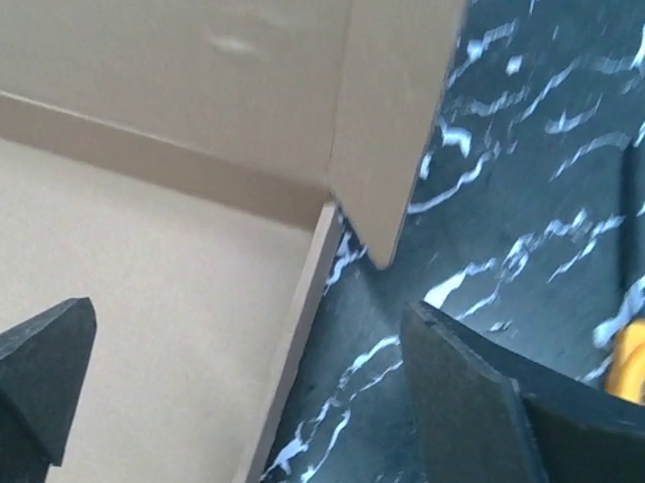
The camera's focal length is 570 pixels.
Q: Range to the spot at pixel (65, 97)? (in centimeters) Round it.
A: 24 cm
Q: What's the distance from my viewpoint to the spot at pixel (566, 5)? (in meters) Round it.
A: 0.30 m
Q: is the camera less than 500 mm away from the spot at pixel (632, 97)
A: yes
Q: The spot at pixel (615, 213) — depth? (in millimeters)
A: 268 mm
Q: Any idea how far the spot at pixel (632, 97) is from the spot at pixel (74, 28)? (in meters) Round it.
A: 0.25 m
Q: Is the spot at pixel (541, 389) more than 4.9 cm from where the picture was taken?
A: yes
